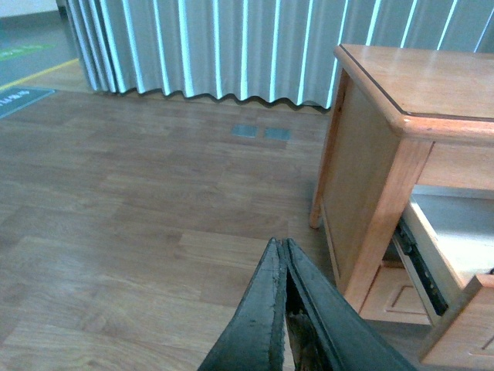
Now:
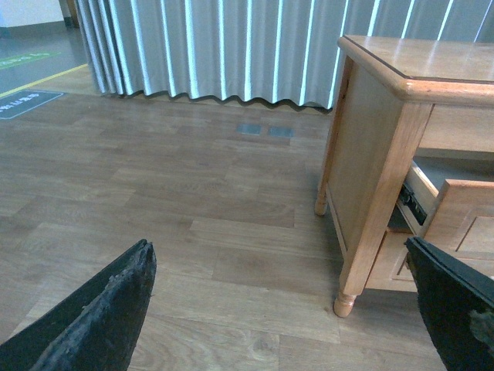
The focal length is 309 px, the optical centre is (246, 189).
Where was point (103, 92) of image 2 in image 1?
[95, 89]
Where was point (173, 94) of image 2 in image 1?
[167, 92]
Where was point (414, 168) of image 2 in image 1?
[413, 207]
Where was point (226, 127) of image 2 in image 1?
[221, 129]
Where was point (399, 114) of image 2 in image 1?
[395, 150]
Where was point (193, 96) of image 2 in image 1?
[187, 94]
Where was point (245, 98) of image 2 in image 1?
[241, 97]
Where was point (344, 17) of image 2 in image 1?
[344, 14]
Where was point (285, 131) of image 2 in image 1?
[281, 133]
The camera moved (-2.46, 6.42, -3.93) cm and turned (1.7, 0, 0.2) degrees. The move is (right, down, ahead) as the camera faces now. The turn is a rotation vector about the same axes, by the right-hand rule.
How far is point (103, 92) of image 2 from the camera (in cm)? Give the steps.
In image 1: (95, 89)
Lens distortion: small
With the camera's turn undone = (95, 89) rotated by (-1.7, 0, -0.2) degrees = (96, 100)
Disparity in y = 100 − 92 = 8 px, too small to triangulate
Depth by eye ≈ 200.3 cm
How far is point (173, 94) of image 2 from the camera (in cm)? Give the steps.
In image 1: (167, 92)
Lens distortion: small
With the camera's turn undone = (167, 92) rotated by (-1.7, 0, -0.2) degrees = (167, 102)
Disparity in y = 102 − 94 = 8 px, too small to triangulate
Depth by eye ≈ 198.7 cm
